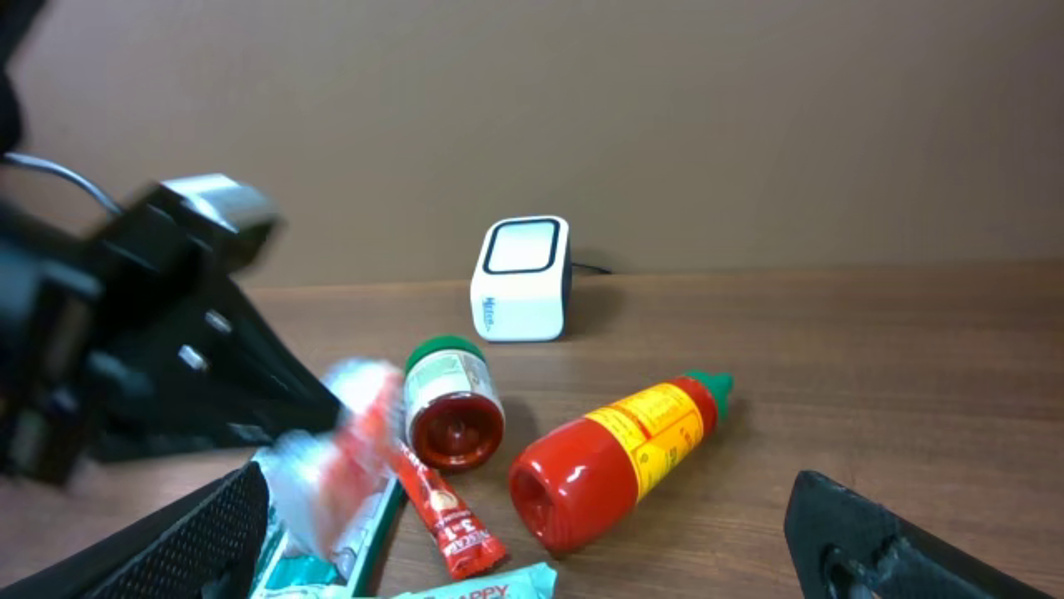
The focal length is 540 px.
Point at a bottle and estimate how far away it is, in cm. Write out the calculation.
Location: (586, 473)
Opposite edges: (602, 408), (650, 488)
Span in pixels = √((650 − 602)² + (488 − 408)²) = 93 px
Real span ≈ 5.0 cm
Distance from the camera = focal length × real span / span in pixels = 540 × 5.0 / 93 = 29.0 cm
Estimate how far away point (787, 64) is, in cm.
49.1
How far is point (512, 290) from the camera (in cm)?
50.1
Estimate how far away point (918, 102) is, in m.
0.479
